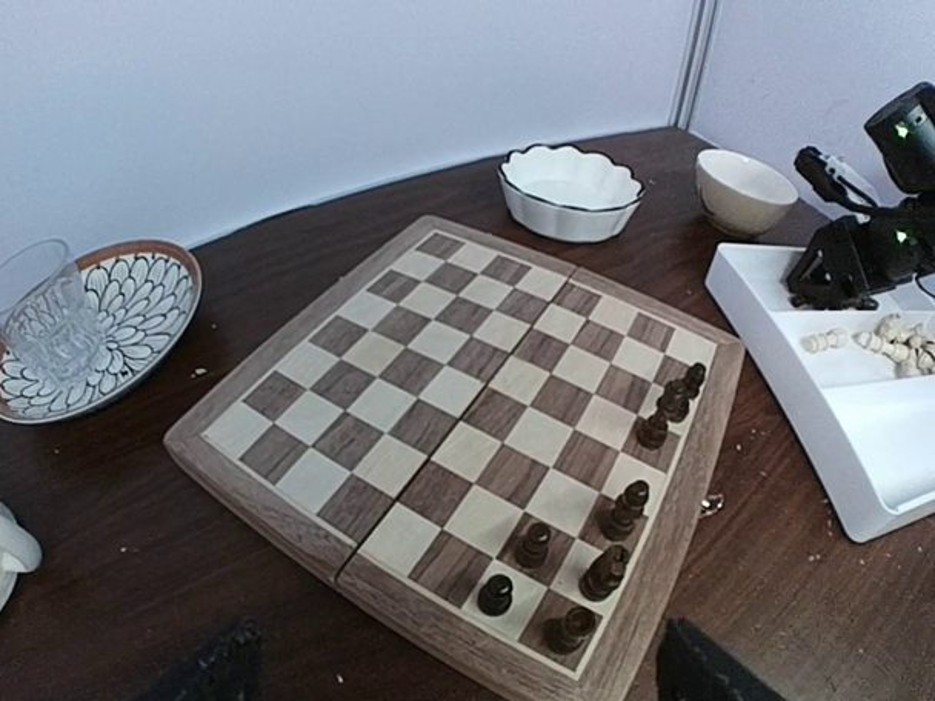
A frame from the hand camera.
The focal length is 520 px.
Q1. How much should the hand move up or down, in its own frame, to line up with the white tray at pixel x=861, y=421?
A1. Down 0.072m

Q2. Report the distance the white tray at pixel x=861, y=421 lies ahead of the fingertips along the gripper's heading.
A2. 0.220m

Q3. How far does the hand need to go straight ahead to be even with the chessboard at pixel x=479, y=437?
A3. 0.184m

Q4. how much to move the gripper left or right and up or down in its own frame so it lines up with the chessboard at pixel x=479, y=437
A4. Right 0.009m and down 0.057m

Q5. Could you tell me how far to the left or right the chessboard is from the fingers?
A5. Right 0.009m

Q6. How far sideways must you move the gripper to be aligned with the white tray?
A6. Right 0.314m

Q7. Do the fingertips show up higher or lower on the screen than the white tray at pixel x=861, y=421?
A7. Lower

